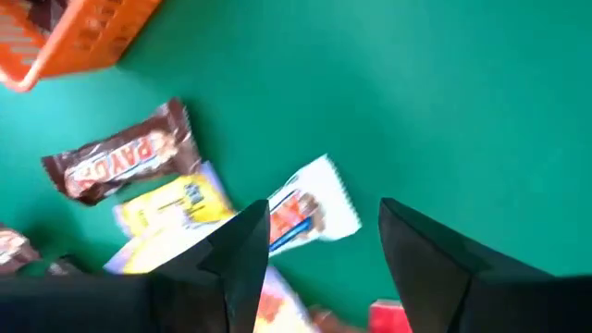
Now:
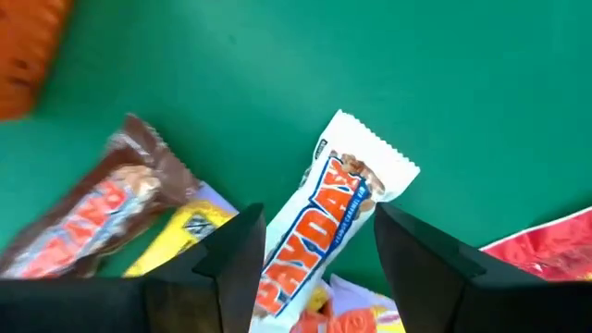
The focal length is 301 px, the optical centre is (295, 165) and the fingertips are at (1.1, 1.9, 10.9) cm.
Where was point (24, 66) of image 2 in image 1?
[126, 30]
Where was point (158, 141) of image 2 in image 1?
[185, 124]
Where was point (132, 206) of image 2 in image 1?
[154, 162]
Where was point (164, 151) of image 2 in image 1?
[186, 133]
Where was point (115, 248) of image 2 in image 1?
[135, 181]
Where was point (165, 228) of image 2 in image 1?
[169, 183]
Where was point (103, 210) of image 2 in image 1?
[136, 156]
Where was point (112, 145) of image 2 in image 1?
[157, 113]
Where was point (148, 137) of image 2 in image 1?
[180, 118]
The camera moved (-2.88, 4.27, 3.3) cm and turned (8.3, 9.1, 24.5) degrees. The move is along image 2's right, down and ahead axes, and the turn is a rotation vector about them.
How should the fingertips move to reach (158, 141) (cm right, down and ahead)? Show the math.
Same point in image 1: (185, 124)
Lens distortion: small
Corrected for the turn = (185, 124) rotated by (-8.3, -9.1, -24.5) degrees = (130, 229)
Parallax in y = 229 - 141 = 88 px
Pixels from centre = 229 - 165 = 64 px
Depth = (focal length * move down - pixels from centre * move ahead) / parallax = (301 * 4.27 - 64 * 3.3) / 88 = (1285.27 - 211.2) / 88 = 1074.07 / 88 = 12.2 cm
Right of the camera = (x - centre x) * depth / focal length = (158 - 295) * 12.2 / 301 = -5.6 cm
Down from the camera = (y - centre y) * depth / focal length = (141 - 165) * 12.2 / 301 = -1.0 cm
From the fingertips = (right, down, depth) - fingertips = (-5.6, -1.0, 12.2) - (1.1, 1.9, 10.9) = (-6.7, -2.9, 1.3) cm
Between the fingers? no
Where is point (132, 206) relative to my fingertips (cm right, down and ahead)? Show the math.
Same point in image 1: (154, 162)
Lens distortion: small
Corrected for the turn = (154, 162) rotated by (-8.3, -9.1, -24.5) degrees = (110, 283)
Parallax in y = 283 - 206 = 77 px
Pixels from centre = 283 - 165 = 118 px
Depth = (focal length * move down - pixels from centre * move ahead) / parallax = (301 * 4.27 - 118 * 3.3) / 77 = (1285.27 - 389.4) / 77 = 895.87 / 77 = 11.6 cm
Right of the camera = (x - centre x) * depth / focal length = (132 - 295) * 11.6 / 301 = -6.3 cm
Down from the camera = (y - centre y) * depth / focal length = (206 - 165) * 11.6 / 301 = 1.6 cm
From the fingertips = (right, down, depth) - fingertips = (-6.3, 1.6, 11.6) - (1.1, 1.9, 10.9) = (-7.4, -0.3, 0.7) cm
Between the fingers? no
